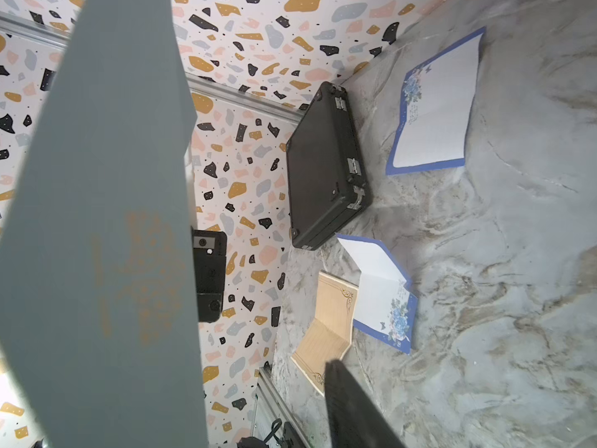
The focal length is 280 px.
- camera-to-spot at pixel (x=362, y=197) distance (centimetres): 50.2
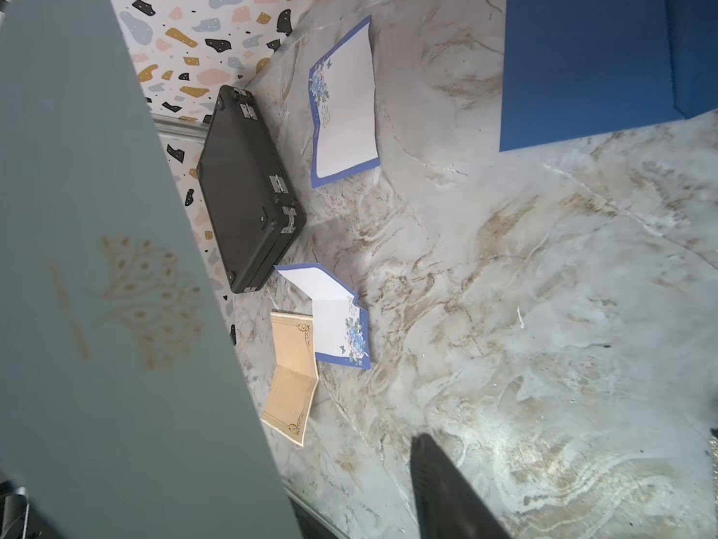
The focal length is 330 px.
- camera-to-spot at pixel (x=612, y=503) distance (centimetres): 26.1
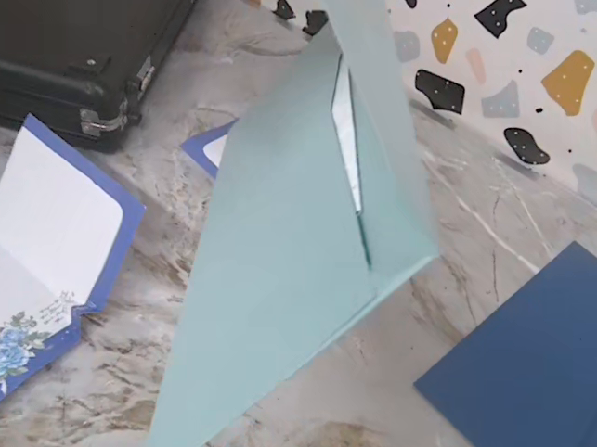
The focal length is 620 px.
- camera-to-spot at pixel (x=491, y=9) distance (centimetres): 57.9
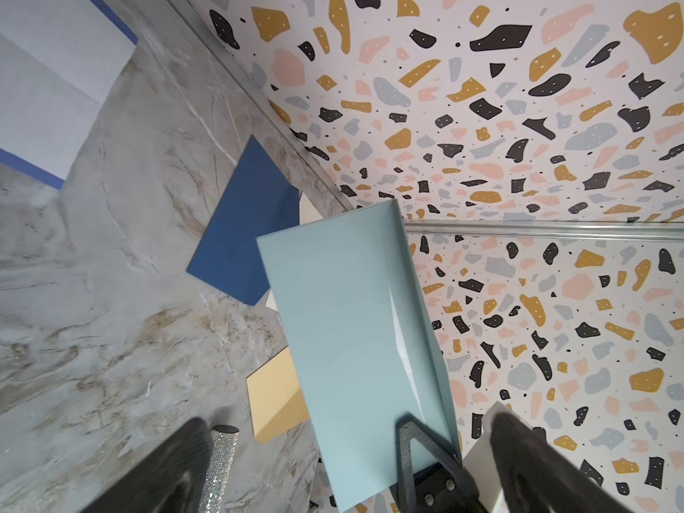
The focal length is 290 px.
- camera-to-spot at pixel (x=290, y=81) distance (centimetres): 45.2
